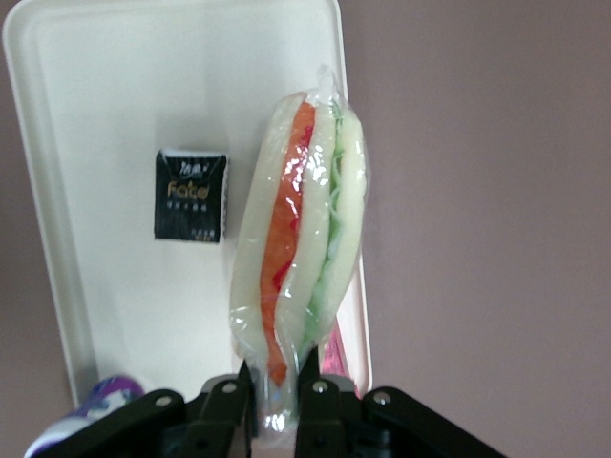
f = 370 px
<question>Jaw opening for the black packet near (191,196), in centimeters?</question>
<answer>5.3</answer>
<question>Distance of the cream tray near (115,86) relative to the purple-lidded cup near (91,402), in centimeters?</question>
<answer>26.4</answer>
